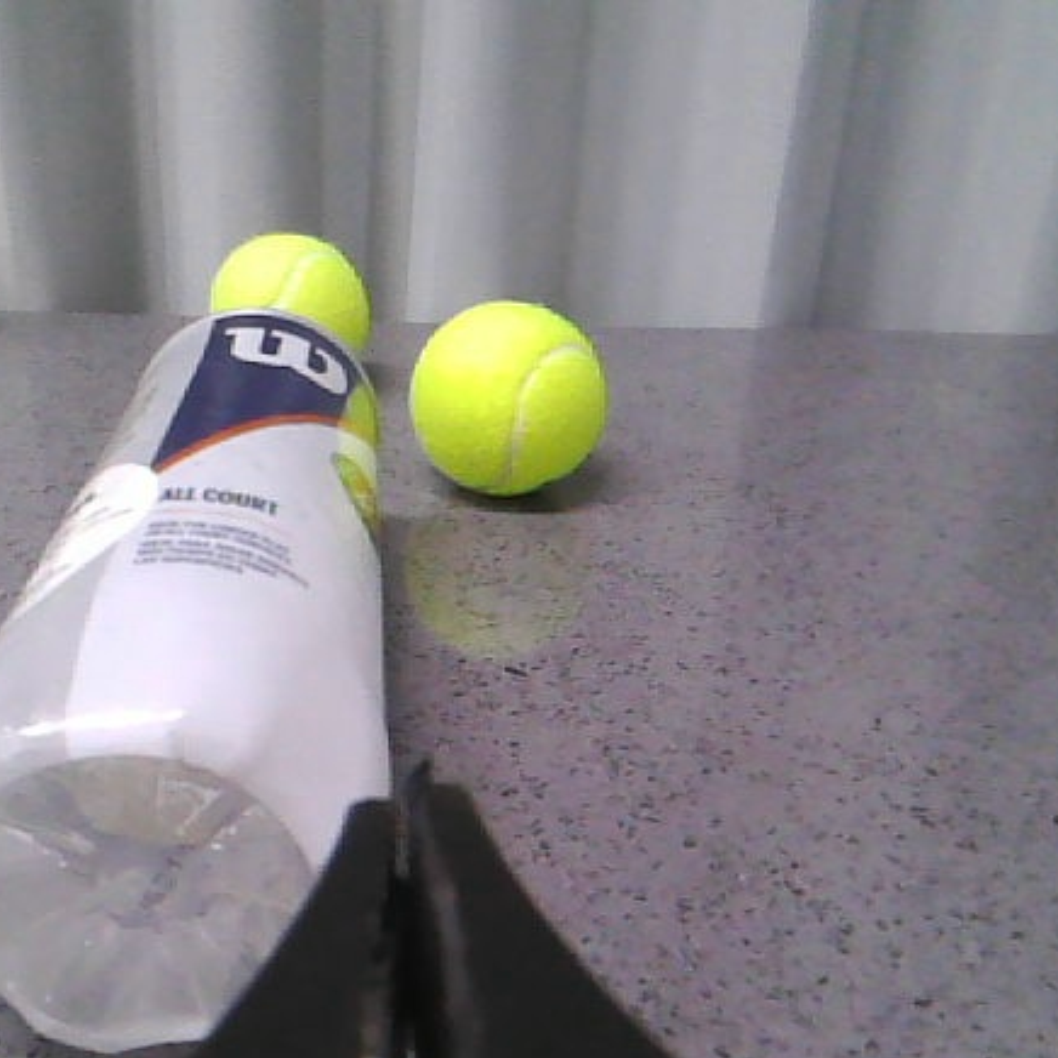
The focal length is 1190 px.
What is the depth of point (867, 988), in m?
0.219
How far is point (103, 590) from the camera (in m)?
0.199
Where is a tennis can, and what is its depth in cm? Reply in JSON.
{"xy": [183, 658], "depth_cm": 18.3}
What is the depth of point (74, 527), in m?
0.230
